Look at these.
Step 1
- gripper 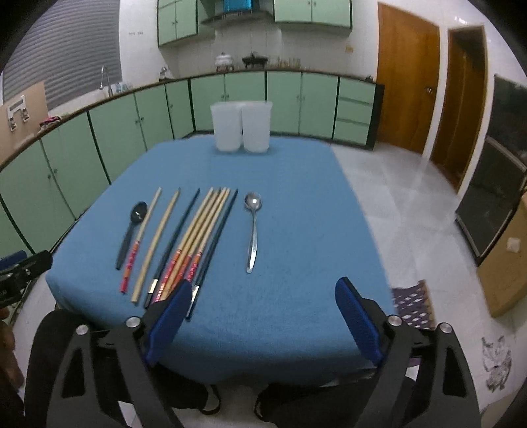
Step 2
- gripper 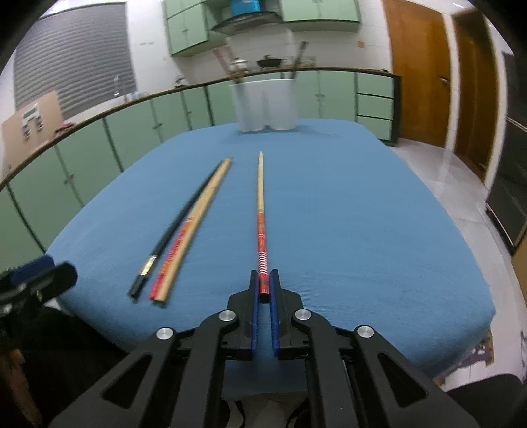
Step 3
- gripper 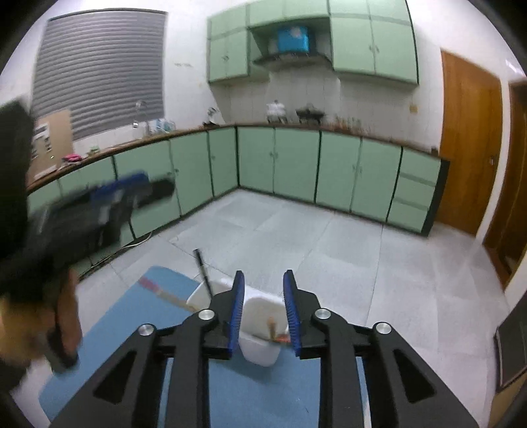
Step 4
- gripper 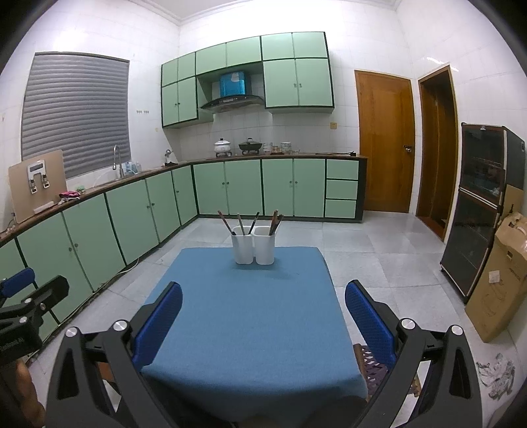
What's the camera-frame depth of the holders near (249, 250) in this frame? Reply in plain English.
The camera is 70.9 centimeters from the holders near (249, 250).
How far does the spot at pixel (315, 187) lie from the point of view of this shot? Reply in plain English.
Roughly 223.8 centimeters.
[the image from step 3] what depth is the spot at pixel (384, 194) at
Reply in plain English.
Around 154.4 centimeters.
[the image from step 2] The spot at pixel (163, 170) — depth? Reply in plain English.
Roughly 33.1 centimeters.
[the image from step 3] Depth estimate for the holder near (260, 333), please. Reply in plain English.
Approximately 24.1 centimeters.
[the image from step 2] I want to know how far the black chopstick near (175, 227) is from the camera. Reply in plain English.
18.4 centimeters.
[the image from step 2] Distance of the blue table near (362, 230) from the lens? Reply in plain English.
Estimated at 15.5 centimeters.
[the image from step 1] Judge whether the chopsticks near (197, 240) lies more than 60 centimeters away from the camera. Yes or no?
no
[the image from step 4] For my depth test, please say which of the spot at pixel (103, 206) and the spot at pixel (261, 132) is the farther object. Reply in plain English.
The spot at pixel (261, 132), it's more distant.
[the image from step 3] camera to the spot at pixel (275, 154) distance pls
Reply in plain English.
It's 197.3 centimeters away.
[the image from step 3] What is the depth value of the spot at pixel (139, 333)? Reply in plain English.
Depth: 6.5 centimeters.
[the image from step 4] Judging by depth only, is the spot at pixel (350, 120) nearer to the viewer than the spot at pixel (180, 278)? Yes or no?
no
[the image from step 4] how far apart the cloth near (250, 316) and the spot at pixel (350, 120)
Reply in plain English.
The distance is about 272.4 centimeters.
